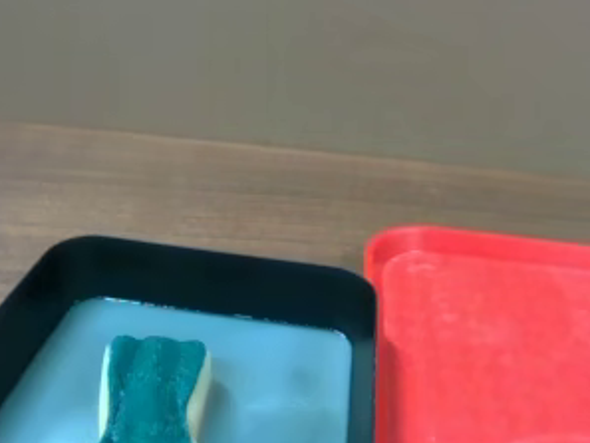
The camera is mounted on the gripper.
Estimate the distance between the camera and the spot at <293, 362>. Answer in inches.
It's about 14.2 in away.
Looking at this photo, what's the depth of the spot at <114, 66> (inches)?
23.9 in or so.
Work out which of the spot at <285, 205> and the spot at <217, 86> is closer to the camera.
I'd say the spot at <285, 205>.
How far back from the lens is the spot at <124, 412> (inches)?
Depth: 11.3 in.
